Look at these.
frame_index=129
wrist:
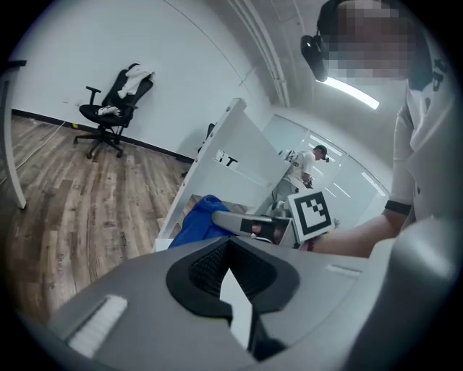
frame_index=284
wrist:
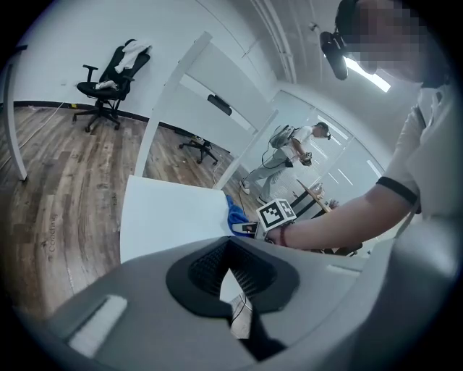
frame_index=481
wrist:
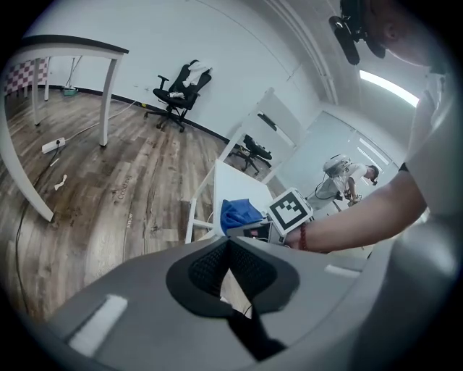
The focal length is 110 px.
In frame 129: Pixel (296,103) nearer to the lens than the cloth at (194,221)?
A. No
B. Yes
A.
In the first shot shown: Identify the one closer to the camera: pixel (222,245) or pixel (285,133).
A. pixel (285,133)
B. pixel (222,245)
B.
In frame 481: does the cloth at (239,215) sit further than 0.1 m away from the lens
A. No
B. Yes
B.
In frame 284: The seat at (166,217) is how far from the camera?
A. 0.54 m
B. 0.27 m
B.
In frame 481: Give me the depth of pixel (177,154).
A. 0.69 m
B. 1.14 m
B.
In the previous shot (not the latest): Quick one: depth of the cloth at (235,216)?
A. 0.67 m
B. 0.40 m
B.
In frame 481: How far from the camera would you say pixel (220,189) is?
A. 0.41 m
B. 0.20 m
A.
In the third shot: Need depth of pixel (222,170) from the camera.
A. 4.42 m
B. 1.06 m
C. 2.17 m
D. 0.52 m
D.
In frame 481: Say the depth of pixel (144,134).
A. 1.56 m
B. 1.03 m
B.
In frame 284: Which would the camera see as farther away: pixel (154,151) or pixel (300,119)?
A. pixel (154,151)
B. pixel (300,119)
B.
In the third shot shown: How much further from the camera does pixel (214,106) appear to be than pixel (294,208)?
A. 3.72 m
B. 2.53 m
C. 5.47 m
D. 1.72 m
D.
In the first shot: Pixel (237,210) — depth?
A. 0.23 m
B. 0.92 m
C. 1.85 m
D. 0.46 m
C.
